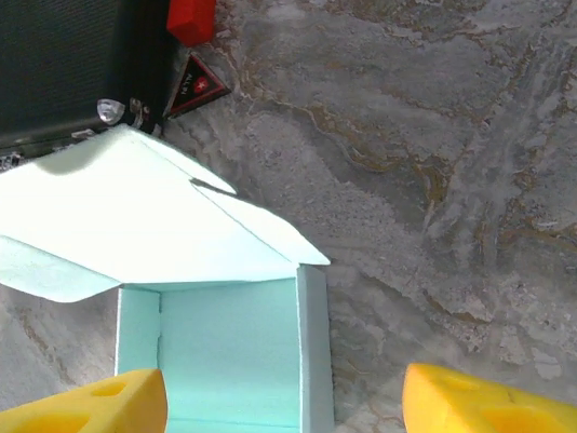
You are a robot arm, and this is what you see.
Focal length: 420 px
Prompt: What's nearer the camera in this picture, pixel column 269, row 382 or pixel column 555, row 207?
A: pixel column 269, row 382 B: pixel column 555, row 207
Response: B

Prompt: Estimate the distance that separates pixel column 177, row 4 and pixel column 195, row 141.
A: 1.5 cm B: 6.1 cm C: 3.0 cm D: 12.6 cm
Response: D

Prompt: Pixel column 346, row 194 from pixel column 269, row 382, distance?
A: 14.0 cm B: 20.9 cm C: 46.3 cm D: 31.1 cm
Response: A

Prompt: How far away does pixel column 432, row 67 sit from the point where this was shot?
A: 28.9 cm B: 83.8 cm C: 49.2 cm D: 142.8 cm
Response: A

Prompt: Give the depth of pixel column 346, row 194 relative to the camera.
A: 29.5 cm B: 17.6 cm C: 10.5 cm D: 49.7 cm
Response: A

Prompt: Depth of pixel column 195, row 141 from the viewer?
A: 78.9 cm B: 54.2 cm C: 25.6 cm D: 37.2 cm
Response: D

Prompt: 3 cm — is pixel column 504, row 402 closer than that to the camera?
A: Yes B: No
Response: B

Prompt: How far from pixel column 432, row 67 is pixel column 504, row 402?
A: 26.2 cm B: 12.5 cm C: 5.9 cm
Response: A

